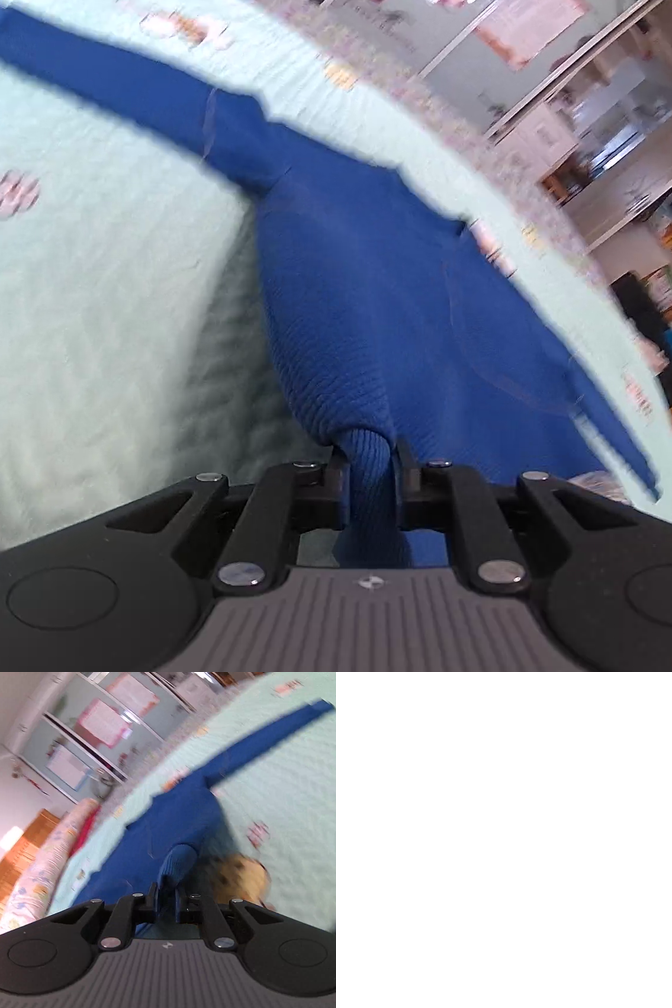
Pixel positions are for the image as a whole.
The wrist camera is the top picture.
Identify whichever of point (637, 62) and point (523, 426) lies farther from the camera. Use a full sentence.
Answer: Depth comparison of point (637, 62) and point (523, 426): the farther is point (637, 62).
Let me know the depth of point (282, 178). Give it in cm. Use a full sentence.
Answer: From where the picture was taken, point (282, 178) is about 37.8 cm away.
Find the distance between the pale green quilted bed cover at pixel (70, 321) and the camera. Give it in cm. Use a full sentence.
Answer: The z-distance from the camera to the pale green quilted bed cover at pixel (70, 321) is 19.1 cm.
Tell me the distance from the viewpoint to point (514, 194). Give it in cm. Use a full sentence.
Answer: The estimated depth of point (514, 194) from the camera is 116.0 cm.
